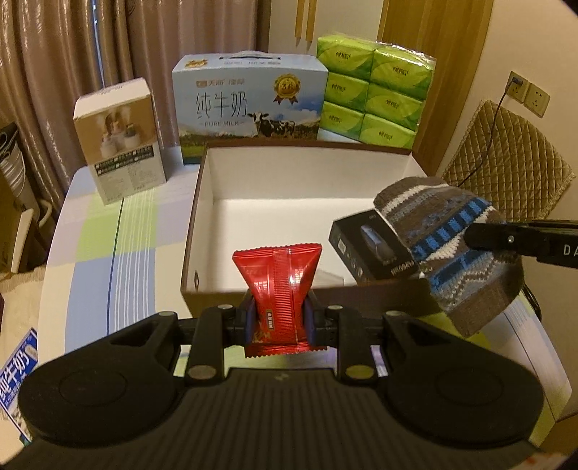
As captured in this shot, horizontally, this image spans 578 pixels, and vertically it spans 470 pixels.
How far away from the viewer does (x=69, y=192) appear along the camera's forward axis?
17.11 inches

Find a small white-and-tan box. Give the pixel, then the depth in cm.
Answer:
(121, 139), 36.2 cm

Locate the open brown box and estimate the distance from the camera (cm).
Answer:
(197, 217), 28.9 cm

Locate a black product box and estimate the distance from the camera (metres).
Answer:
(368, 249), 0.348 metres

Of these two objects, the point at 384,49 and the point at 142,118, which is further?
the point at 384,49

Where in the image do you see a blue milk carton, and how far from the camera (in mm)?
[249,108], 446 mm

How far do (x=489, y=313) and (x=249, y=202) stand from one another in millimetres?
387

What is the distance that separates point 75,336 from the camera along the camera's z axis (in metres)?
0.262

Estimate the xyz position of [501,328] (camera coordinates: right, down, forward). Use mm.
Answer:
(364, 163, 311)

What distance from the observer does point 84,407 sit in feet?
0.123

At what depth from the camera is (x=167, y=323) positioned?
0.280ft

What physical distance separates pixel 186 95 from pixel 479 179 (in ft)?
3.049

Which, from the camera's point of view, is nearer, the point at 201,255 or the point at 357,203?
the point at 201,255

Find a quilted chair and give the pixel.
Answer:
[506,162]

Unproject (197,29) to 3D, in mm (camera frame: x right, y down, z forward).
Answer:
(-380, -904, 923)

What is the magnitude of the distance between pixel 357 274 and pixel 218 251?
0.651 ft

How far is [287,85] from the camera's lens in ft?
1.380

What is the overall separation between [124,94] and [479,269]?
49.9cm

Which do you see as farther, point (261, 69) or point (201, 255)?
point (261, 69)

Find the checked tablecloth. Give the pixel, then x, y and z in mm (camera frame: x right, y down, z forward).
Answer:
(108, 234), at (-289, 8, 381)

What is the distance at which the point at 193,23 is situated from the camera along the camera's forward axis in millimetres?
884

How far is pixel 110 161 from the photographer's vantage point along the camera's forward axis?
0.373 metres

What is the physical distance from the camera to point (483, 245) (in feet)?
0.490
